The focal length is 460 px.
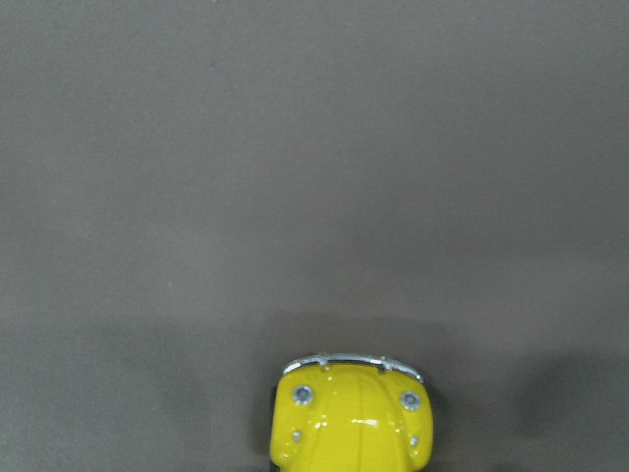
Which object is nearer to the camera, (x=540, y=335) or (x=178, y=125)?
(x=178, y=125)

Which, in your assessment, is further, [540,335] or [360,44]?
[540,335]

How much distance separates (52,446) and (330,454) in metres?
0.101

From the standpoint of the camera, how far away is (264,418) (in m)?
0.160

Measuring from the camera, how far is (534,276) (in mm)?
153

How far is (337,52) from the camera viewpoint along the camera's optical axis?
0.134 m

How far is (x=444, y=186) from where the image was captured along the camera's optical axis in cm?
14.5

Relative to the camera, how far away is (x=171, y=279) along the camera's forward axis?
14.7 centimetres

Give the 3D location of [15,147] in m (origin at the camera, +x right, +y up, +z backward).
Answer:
(-0.089, 0.027, -0.135)

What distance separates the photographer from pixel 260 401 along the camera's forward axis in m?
0.158

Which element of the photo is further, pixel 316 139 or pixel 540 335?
pixel 540 335

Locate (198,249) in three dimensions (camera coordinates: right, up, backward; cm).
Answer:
(-3.7, -0.4, -14.5)

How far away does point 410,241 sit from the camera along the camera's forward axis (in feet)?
0.486

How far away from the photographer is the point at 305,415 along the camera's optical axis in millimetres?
135

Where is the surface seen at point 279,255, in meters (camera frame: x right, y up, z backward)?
(-0.011, -0.006, -0.147)

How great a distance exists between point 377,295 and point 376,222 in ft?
0.081

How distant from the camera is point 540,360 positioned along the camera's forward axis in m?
0.161

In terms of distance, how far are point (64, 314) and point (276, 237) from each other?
2.89 inches

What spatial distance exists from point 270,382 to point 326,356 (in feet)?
0.071

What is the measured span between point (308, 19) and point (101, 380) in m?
0.133

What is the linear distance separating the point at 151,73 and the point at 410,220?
0.295 feet
